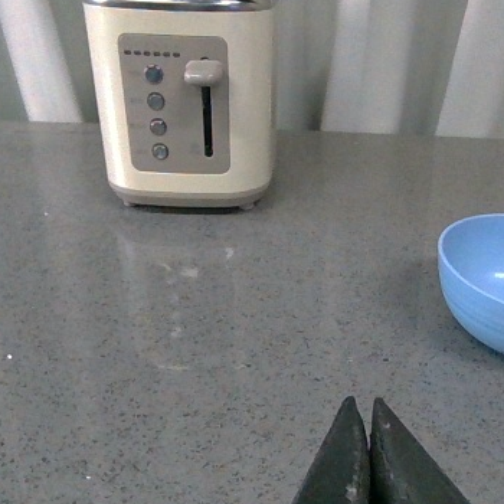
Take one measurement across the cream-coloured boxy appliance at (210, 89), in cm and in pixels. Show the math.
True span: about 14.5 cm
Opposite edges: (96, 88), (273, 90)
Span in pixels = sqrt((273 - 96)^2 + (90 - 88)^2) = 177 px
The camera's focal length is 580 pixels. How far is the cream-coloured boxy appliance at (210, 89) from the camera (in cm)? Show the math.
Depth = focal length * true span / span in pixels = 580 * 14.5 / 177 = 47.5 cm
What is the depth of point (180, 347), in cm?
36.2
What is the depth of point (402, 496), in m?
0.074
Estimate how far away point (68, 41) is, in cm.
71.8
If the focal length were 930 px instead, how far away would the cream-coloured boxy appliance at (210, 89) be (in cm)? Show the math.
Depth = focal length * true span / span in pixels = 930 * 14.5 / 177 = 76.2 cm
